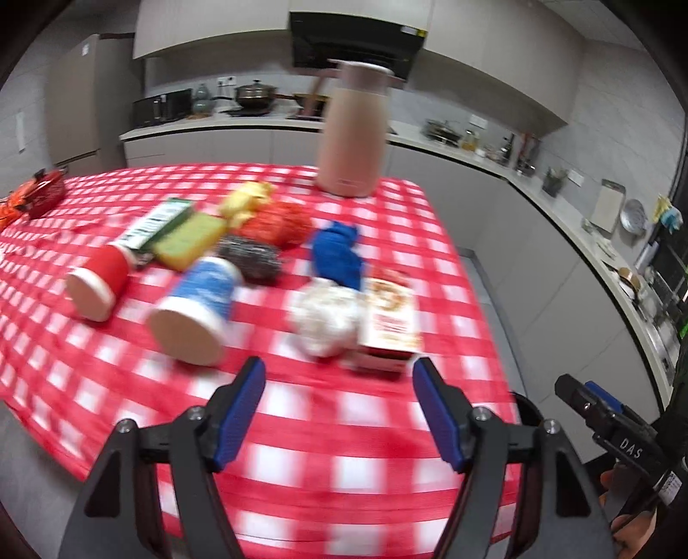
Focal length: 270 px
### Which one's nearer, pixel (253, 259) or pixel (407, 72)?
pixel (253, 259)

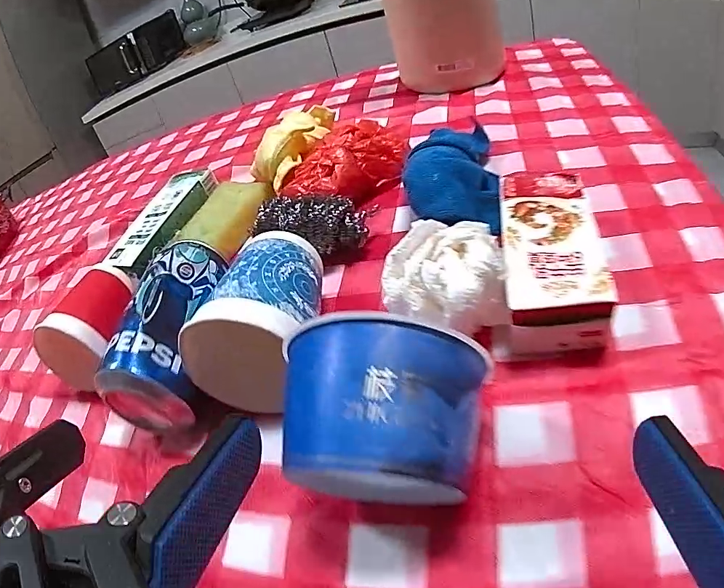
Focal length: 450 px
### Which one's nearer, pixel (305, 79) or pixel (246, 373)?
pixel (246, 373)

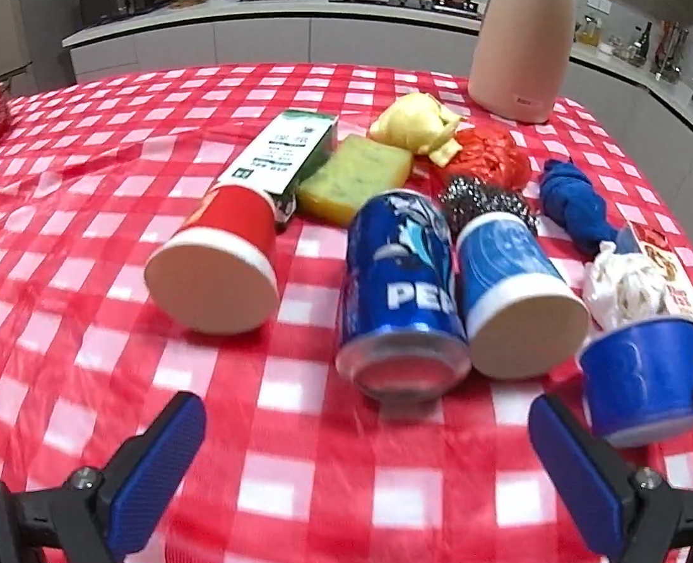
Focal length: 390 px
### Which one's nearer, pixel (351, 412) or pixel (589, 98)?
pixel (351, 412)

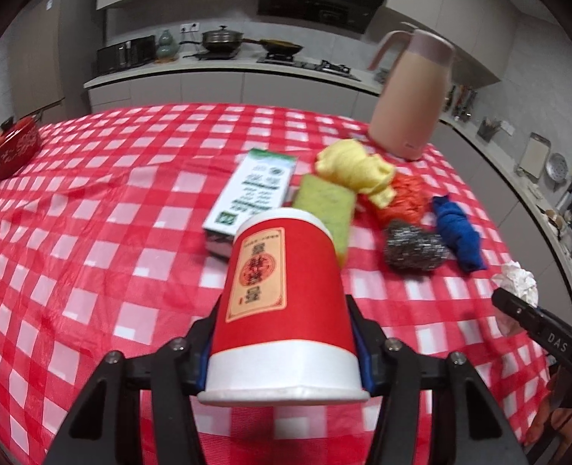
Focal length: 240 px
### Which one's nearer, pixel (444, 273) or pixel (98, 242)?
pixel (98, 242)

